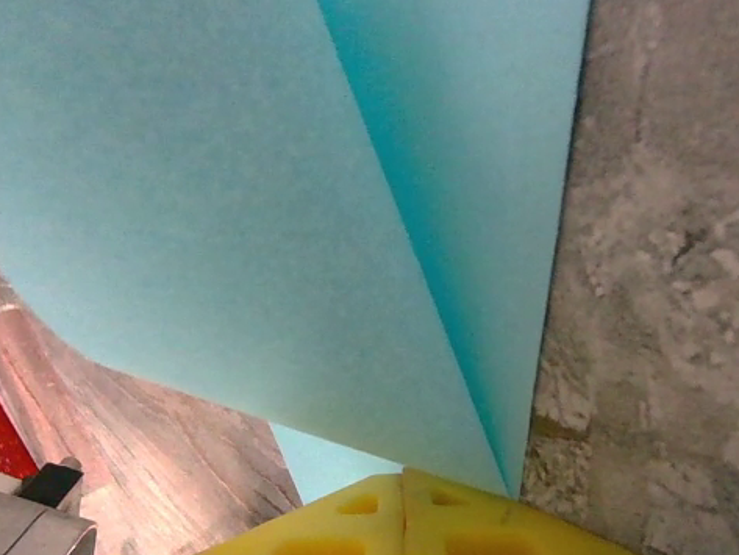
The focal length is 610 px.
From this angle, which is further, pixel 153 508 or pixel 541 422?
pixel 153 508

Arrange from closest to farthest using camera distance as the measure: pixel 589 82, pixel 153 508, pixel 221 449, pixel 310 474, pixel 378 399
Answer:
pixel 589 82 → pixel 378 399 → pixel 310 474 → pixel 221 449 → pixel 153 508

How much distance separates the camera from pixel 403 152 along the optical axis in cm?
6.7

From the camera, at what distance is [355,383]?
0.070 m

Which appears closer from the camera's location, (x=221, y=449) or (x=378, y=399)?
(x=378, y=399)

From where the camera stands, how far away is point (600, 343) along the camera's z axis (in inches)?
2.34

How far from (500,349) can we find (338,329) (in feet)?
0.060

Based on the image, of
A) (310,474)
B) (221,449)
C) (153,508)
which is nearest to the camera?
(310,474)

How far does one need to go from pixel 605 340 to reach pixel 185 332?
44mm

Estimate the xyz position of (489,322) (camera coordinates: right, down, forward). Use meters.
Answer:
(0.013, 0.005, 0.067)

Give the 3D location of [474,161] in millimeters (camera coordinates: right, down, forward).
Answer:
(11, -12, 61)

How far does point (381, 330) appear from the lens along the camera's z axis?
0.223 ft

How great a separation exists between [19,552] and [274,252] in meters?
0.091

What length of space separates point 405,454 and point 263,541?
0.019 meters

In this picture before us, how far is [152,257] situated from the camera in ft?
0.207

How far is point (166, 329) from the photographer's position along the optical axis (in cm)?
6.7

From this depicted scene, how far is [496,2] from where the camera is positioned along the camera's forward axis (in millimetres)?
53

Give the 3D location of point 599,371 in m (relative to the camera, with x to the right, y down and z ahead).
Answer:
(0.023, 0.010, 0.061)

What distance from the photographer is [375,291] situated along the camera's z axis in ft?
0.218

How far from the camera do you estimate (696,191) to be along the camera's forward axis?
0.047m

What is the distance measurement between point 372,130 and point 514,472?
0.147ft

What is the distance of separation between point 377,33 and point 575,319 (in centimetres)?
3.6
